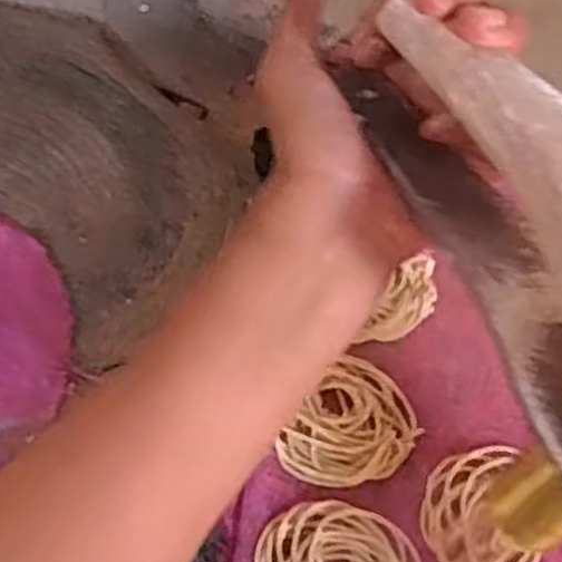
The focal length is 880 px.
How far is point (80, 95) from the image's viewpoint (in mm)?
898

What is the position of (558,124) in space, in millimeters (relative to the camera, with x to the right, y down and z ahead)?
(80, -46, 272)

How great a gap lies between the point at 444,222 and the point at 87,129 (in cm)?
63.2

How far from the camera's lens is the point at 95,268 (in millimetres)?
801

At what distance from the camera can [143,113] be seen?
0.92 m

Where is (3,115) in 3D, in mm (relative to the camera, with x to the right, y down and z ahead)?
(-282, -169, 869)

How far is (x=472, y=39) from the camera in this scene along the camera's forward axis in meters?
0.29

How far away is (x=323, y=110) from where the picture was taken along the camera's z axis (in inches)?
12.90

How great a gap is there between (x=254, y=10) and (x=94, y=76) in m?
0.18

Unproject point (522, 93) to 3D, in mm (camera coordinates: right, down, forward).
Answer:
(72, -57, 278)

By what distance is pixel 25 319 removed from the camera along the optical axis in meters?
0.75

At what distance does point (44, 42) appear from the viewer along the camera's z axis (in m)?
0.92

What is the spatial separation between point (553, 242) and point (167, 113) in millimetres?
717

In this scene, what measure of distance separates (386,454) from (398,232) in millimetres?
138

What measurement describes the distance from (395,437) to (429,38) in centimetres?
20.7

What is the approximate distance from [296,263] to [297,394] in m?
0.05

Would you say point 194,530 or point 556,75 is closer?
point 194,530

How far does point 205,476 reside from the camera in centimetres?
31.4

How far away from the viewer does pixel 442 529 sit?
1.352 feet
